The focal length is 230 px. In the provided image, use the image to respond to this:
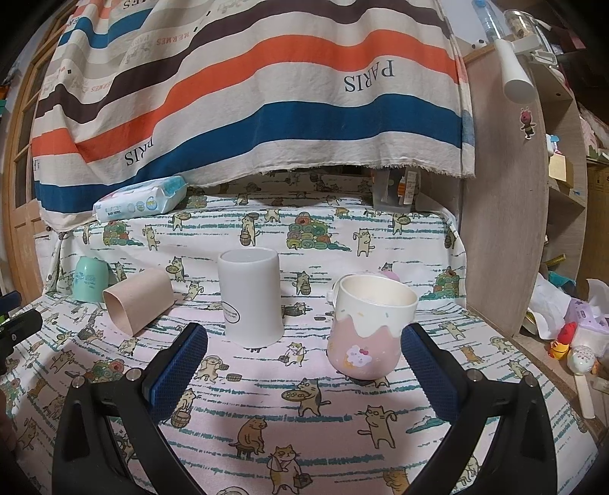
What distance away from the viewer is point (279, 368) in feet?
0.782

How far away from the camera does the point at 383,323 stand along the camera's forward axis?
19.0cm

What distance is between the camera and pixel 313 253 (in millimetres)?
404

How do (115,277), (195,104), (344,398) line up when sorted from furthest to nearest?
1. (115,277)
2. (195,104)
3. (344,398)

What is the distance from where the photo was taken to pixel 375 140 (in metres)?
0.337

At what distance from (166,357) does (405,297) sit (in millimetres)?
230

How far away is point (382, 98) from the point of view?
287 mm

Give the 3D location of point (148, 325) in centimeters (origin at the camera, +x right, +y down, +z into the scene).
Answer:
(-23.9, 10.5, 28.9)

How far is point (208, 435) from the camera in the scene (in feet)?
0.468

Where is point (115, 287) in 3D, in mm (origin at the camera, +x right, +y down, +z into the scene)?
(-269, 44, 251)

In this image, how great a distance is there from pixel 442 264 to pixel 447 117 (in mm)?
289

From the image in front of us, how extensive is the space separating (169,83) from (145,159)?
0.187 meters

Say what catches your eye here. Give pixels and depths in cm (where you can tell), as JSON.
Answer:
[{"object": "white mug", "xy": [252, 298], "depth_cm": 25.7}, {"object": "pink cup", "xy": [370, 330], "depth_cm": 19.4}, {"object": "green mug", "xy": [90, 279]}]

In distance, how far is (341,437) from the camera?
0.489 feet

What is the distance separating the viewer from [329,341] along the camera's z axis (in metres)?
0.242

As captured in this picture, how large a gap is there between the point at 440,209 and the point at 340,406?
0.409 m

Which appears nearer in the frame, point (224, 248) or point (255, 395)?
point (255, 395)

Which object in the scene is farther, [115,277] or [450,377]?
[115,277]
